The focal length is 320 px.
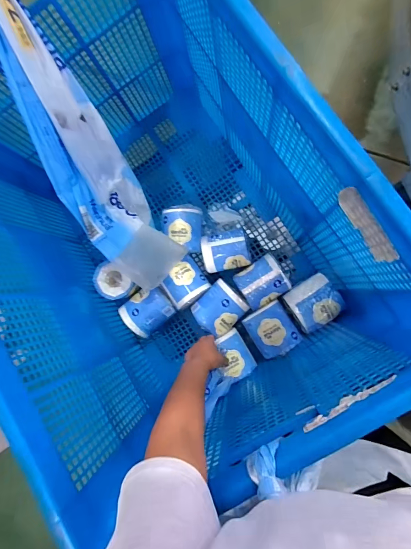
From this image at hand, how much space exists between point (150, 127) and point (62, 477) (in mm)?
854

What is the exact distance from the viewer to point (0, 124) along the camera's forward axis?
679 millimetres

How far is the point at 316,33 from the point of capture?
1529 millimetres

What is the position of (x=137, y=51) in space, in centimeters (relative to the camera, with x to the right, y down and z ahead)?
(-15.5, -50.5, 71.7)

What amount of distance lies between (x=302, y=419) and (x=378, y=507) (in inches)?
5.90

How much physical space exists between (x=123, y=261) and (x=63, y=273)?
0.494 feet

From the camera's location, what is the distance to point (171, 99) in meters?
0.906

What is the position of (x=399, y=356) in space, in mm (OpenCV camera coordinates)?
(252, 107, 433)

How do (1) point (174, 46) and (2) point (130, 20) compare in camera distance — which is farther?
(1) point (174, 46)

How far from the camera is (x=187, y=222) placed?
2.659ft

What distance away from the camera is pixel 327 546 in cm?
23.7

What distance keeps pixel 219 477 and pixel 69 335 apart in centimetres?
37.5

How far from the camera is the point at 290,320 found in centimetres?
78.5

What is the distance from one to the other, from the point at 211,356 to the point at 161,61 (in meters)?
0.711

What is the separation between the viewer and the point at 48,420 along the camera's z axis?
1.539ft

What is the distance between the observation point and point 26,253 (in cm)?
66.1

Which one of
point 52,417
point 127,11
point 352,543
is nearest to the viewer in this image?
point 352,543

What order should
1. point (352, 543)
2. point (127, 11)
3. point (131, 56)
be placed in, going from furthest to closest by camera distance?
1. point (131, 56)
2. point (127, 11)
3. point (352, 543)

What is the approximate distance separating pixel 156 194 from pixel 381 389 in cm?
72.7

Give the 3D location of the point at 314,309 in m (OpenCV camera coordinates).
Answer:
(0.244, 0.078, 0.741)

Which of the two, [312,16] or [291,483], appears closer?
[291,483]

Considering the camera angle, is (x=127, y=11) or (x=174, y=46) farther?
(x=174, y=46)

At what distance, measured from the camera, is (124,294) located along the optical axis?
2.662ft
